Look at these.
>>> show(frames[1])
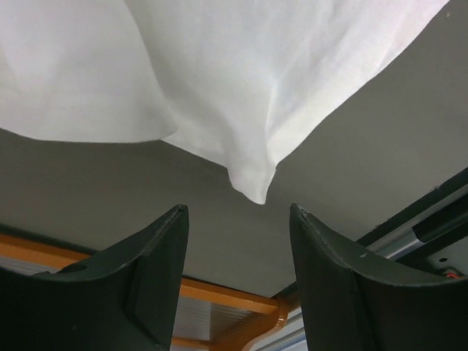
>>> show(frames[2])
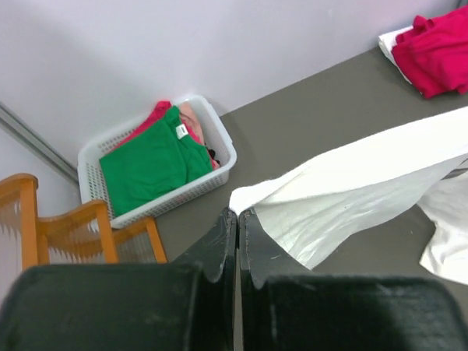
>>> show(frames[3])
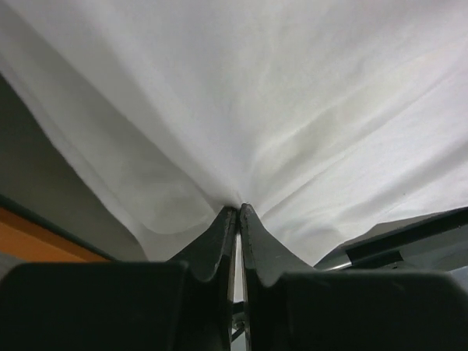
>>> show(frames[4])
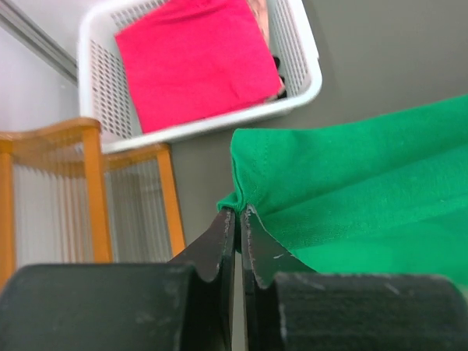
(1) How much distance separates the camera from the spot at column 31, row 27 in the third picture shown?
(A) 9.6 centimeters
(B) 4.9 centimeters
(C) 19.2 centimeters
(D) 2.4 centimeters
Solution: A
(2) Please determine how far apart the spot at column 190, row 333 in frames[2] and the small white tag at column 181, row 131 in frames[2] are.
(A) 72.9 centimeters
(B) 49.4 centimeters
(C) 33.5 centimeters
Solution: A
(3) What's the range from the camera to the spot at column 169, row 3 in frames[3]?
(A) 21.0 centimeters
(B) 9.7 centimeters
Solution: B
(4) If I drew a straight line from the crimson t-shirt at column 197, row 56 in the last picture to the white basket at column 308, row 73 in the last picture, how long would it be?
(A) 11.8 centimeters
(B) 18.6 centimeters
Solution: B
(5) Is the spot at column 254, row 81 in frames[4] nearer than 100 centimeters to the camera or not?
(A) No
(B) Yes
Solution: B
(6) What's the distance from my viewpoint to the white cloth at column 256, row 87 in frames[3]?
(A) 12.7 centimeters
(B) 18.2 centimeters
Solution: A
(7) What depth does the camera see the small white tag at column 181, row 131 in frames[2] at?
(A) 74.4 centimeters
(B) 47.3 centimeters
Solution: A
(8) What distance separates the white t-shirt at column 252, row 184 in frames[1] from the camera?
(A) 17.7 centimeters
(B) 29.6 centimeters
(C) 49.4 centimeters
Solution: A
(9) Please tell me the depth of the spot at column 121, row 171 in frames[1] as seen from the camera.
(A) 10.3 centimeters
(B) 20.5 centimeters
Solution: B
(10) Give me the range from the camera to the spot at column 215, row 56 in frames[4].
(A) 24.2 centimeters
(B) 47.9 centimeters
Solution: B
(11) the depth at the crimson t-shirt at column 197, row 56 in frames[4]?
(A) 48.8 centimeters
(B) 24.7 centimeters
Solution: A
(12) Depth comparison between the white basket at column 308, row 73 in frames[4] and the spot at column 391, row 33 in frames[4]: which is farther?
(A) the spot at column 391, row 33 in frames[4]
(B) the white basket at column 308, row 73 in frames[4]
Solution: A
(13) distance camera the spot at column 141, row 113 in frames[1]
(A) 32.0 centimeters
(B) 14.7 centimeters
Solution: B
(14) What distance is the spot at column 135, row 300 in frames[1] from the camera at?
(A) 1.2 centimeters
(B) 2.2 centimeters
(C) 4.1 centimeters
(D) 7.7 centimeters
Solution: D
